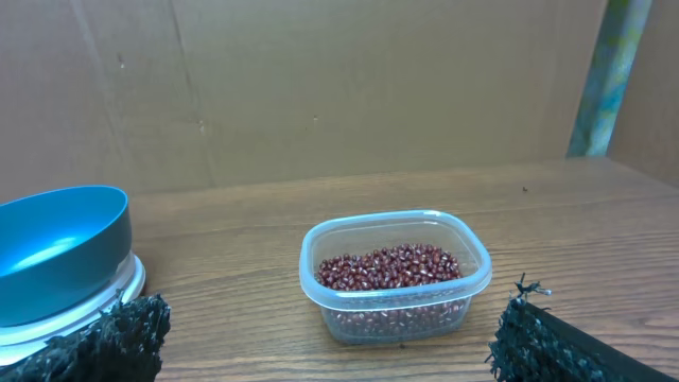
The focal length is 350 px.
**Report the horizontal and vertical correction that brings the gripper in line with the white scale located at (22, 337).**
26.5cm to the left and 16.3cm down

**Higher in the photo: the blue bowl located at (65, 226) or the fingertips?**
the blue bowl located at (65, 226)

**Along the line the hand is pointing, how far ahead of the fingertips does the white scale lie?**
around 13.6cm

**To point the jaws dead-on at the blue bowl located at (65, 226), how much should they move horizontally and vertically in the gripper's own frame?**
31.3cm to the left and 13.0cm down

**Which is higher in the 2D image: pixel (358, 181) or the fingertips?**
pixel (358, 181)

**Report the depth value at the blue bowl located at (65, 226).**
around 39.1cm

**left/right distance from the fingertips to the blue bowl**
31.3cm to the left

